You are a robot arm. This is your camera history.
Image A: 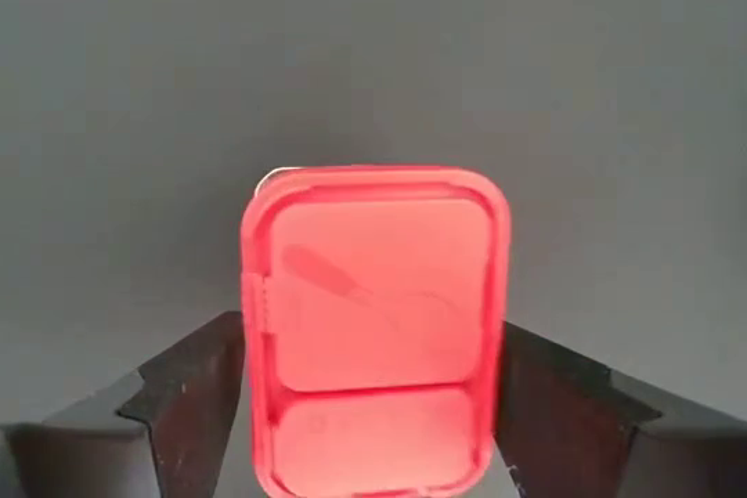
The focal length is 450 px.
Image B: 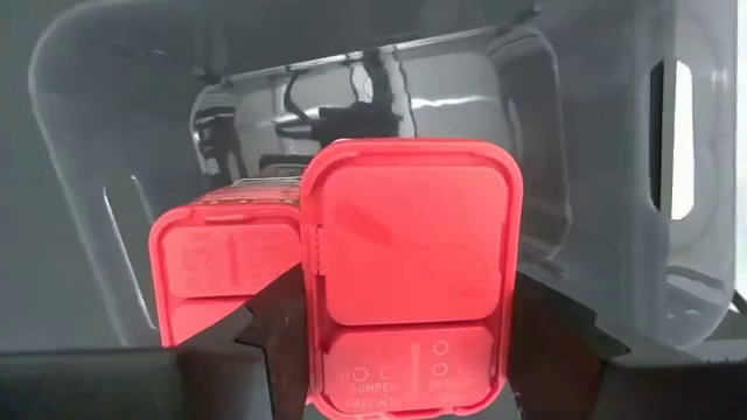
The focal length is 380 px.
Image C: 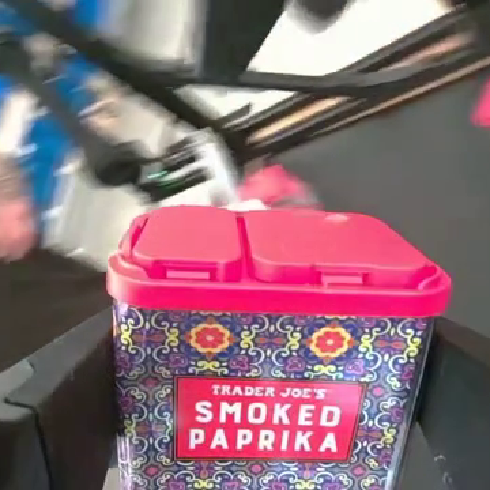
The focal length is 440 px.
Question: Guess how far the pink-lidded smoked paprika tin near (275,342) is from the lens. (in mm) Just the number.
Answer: 81

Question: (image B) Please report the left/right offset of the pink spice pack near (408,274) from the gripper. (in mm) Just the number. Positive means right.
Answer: -4

